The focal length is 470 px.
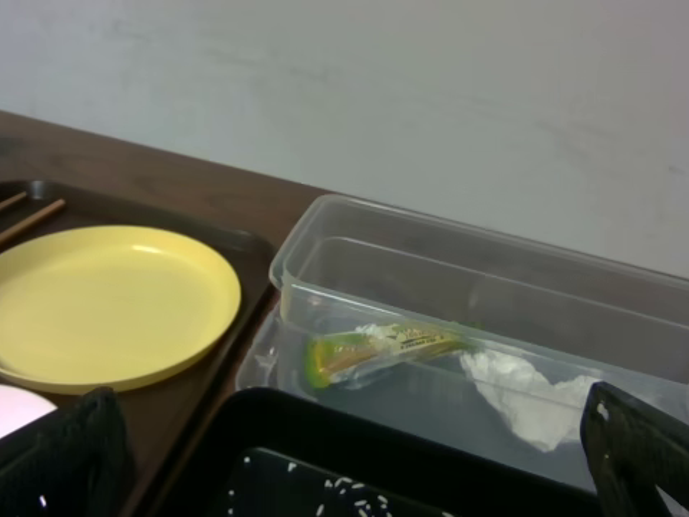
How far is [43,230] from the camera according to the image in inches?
16.47

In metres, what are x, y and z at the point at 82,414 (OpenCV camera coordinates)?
(-0.048, 0.029, 0.085)

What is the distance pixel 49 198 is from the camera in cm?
46.2

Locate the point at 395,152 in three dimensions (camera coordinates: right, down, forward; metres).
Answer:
(0.064, -0.132, 0.582)

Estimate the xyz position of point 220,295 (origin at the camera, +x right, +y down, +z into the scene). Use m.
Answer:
(-0.099, 0.029, 0.373)

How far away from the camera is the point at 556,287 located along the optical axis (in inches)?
14.20

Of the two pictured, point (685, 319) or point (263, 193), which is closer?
point (685, 319)

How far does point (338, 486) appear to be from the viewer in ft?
0.863

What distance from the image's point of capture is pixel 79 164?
0.554 metres

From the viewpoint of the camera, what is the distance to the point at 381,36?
52.4 centimetres

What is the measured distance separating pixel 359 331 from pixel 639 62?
1.475ft

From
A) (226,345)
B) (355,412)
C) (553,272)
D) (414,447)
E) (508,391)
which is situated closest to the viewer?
(414,447)

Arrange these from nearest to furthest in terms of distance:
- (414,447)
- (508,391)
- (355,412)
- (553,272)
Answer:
(414,447) → (508,391) → (355,412) → (553,272)

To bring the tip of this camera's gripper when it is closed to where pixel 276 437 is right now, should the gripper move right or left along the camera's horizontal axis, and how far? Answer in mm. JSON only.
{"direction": "left", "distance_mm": 39}

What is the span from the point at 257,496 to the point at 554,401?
0.176 meters

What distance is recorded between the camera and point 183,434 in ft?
0.884

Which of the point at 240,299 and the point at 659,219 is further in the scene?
the point at 659,219

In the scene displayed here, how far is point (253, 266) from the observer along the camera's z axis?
0.428 meters

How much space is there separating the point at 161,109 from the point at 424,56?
347mm

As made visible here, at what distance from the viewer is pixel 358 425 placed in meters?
0.255

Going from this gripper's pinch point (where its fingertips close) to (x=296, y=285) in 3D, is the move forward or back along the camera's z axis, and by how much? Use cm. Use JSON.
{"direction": "forward", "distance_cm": 16.1}

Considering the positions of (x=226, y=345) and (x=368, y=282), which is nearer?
(x=226, y=345)

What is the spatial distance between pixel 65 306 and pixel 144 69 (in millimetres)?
382

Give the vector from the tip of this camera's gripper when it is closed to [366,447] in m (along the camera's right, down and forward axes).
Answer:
(0.013, 0.070, 0.164)

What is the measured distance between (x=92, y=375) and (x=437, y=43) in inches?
18.33

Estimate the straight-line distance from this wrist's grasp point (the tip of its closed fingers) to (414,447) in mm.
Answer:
175

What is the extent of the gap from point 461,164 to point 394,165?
83 millimetres
